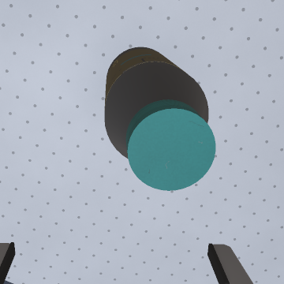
So how far away from us is the spot at pixel [57, 271] in this picture?
Options: 16.4 cm | 29.8 cm | 54.2 cm
Answer: 29.8 cm
i need the depth for the bottle at pixel [160, 126]
Options: 12.0 cm | 6.3 cm | 43.6 cm | 22.9 cm
Answer: 12.0 cm
What is the distance between the camera and the spot at pixel [97, 153]?
Options: 14.3 cm | 7.7 cm | 26.6 cm
Answer: 26.6 cm
Quick one: depth of the spot at pixel [1, 83]?
Options: 11.4 cm | 24.2 cm | 5.4 cm | 2.6 cm
Answer: 24.2 cm
Estimate the true distance between the bottle at pixel [160, 126] and the spot at pixel [57, 271].
Options: 48.5 cm | 103.9 cm | 22.6 cm | 10.6 cm
Answer: 22.6 cm
